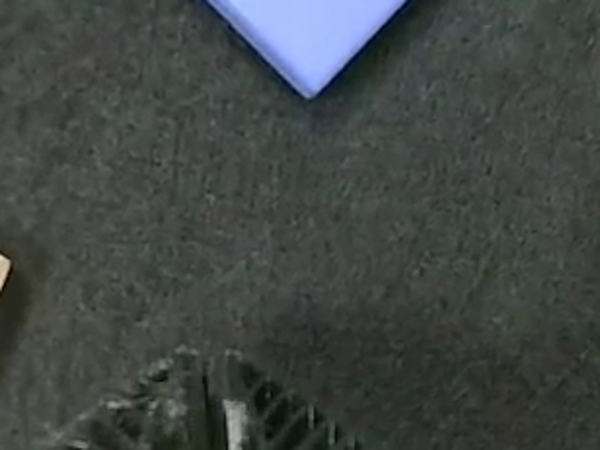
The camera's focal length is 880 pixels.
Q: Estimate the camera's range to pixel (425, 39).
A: 5.6 in
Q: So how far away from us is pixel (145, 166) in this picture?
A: 5.4 in
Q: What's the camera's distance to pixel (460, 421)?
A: 5.7 in
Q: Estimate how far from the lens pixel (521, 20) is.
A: 5.7 in
